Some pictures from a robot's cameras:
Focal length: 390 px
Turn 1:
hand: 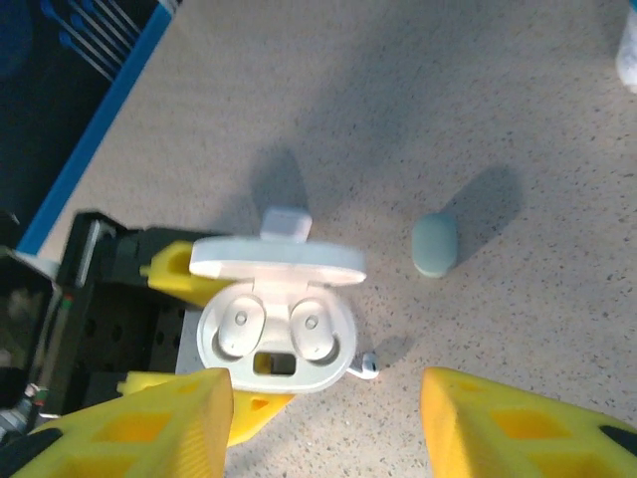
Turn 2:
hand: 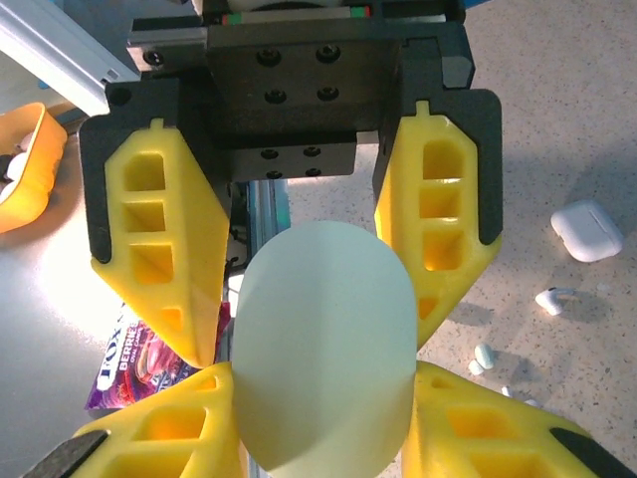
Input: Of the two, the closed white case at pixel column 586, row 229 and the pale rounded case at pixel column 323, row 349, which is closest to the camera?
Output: pale rounded case
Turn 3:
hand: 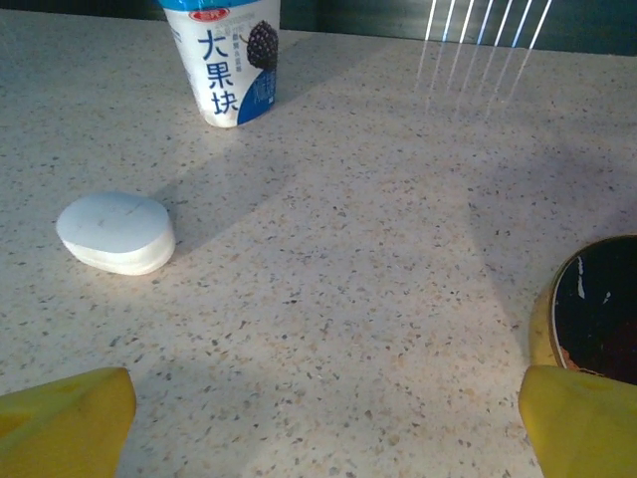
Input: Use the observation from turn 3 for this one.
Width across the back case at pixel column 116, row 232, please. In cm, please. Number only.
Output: 6.2
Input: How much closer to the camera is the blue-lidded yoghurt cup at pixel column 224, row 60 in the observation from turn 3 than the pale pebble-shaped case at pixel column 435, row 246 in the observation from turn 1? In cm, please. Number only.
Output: 9.7
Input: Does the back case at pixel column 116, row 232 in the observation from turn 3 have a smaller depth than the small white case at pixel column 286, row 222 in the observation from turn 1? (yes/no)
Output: yes
